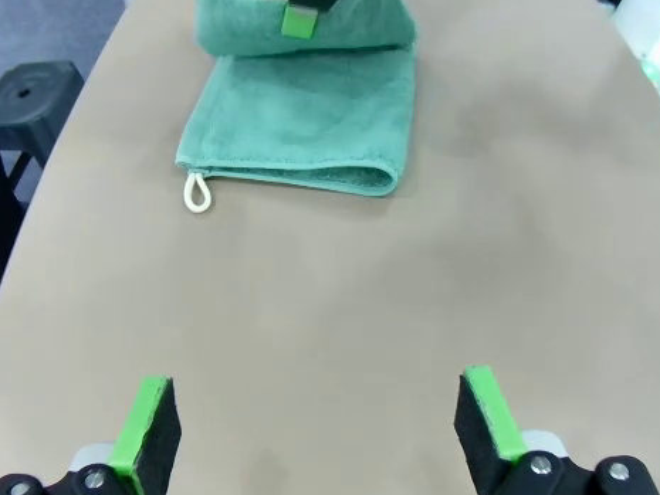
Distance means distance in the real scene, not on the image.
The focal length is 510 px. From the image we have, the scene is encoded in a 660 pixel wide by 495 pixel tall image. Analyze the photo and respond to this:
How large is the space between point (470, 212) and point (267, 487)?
0.232 metres

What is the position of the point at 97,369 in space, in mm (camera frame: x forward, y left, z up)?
(288, 143, -75)

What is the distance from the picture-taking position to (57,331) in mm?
302

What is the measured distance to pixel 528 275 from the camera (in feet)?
1.094

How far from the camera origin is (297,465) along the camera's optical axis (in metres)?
0.262

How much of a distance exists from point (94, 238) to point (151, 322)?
8.5 cm

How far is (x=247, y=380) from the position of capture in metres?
0.289

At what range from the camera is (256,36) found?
374 mm

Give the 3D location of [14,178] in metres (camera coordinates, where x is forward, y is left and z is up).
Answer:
(1.355, 0.958, 0.212)

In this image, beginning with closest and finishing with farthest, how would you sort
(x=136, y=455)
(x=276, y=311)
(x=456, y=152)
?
(x=136, y=455) → (x=276, y=311) → (x=456, y=152)

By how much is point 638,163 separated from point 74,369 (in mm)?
476

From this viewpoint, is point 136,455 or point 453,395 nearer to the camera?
point 136,455

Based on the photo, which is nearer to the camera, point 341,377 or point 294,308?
point 341,377

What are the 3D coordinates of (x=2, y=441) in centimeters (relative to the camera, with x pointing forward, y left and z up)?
(25.6, 20.2, -12.1)

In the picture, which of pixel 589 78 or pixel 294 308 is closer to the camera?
pixel 294 308

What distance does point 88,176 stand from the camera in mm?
376

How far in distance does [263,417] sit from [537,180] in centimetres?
27.2

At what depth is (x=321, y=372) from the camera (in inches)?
11.56

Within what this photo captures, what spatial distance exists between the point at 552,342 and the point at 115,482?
28.8 cm

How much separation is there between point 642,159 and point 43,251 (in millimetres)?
506

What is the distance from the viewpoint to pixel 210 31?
36.2cm

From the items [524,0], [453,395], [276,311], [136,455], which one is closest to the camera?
[136,455]

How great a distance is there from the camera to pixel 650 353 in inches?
11.84
